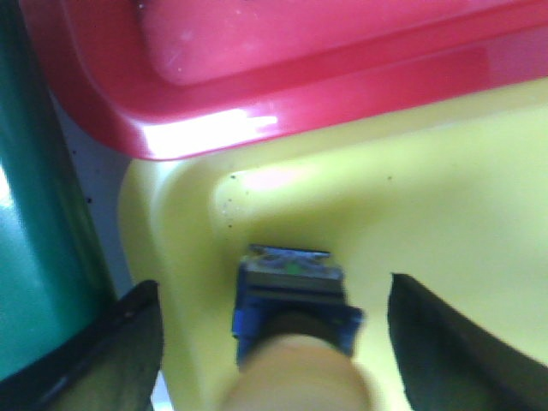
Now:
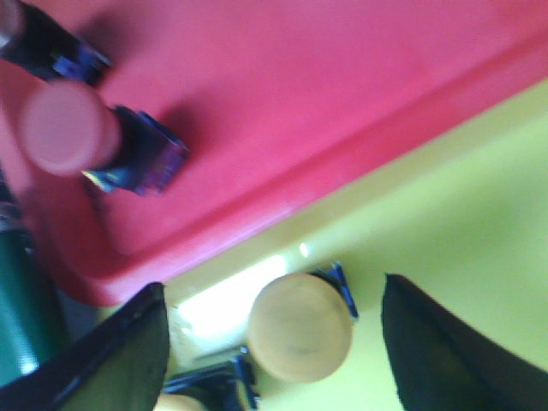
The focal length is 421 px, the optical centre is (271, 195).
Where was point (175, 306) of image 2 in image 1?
[234, 177]
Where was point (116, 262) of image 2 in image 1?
[164, 92]
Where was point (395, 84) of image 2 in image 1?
out of view
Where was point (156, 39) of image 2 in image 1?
out of view
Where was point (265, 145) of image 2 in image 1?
out of view
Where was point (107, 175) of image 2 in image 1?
out of view
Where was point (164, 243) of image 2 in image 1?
[245, 82]
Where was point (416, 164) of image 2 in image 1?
out of view
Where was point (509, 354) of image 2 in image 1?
on the gripper
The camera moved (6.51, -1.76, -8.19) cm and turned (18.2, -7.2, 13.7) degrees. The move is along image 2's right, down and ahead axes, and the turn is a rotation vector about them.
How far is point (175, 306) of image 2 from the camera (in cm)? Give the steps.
Same point in image 1: (234, 177)
Lens distortion: small
Corrected for the turn = (234, 177) rotated by (-18.2, 7.2, -13.7) degrees = (300, 316)
Disparity in x = 300 − 175 = 125 px
Pixels from centre = 300 − 271 = 29 px
Depth = (focal length × move right − pixels from centre × move ahead) ÷ disparity = (421 × 6.51 − 29 × (-8.19)) ÷ 125 = (2740.71 − (-237.51)) ÷ 125 = 2978.22 ÷ 125 = 23.8 cm
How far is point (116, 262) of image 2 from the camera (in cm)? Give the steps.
Same point in image 1: (164, 92)
Lens distortion: small
Corrected for the turn = (164, 92) rotated by (-18.2, 7.2, -13.7) degrees = (215, 248)
Disparity in x = 215 − 116 = 99 px
Pixels from centre = 215 − 271 = -56 px
Depth = (focal length × move right − pixels from centre × move ahead) ÷ disparity = (421 × 6.51 − (-56) × (-8.19)) ÷ 99 = (2740.71 − 458.64) ÷ 99 = 2282.07 ÷ 99 = 23.1 cm
